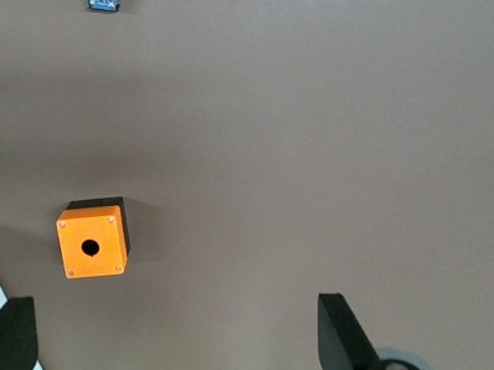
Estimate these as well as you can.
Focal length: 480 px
- Looking at this photo, what's the depth of the orange box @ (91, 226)? No need to be exact.
- It's about 577 millimetres away.
- To grab the orange box, do I steer left or right?
- Easy: left.
